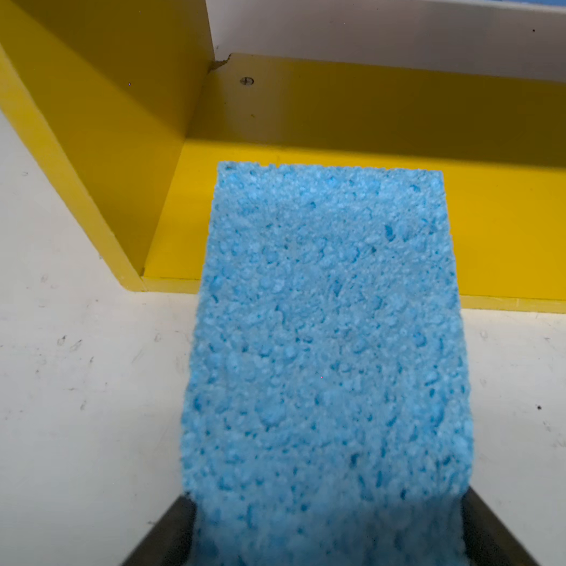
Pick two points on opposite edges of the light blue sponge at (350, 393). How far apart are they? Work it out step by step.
Real size ≈ 7.1 cm
Edge pixels: (186, 392), (469, 394)
Size in pixels = √((469 − 186)² + (394 − 392)²) = 283 px
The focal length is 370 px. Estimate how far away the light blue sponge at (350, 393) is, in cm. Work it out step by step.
Depth = focal length × real size / size in pixels = 370 × 7.1 / 283 = 9.3 cm
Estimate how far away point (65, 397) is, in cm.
16.0
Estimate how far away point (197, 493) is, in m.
0.083
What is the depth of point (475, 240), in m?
0.206
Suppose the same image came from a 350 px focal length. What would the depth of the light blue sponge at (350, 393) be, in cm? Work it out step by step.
Depth = focal length × real size / size in pixels = 350 × 7.1 / 283 = 8.8 cm
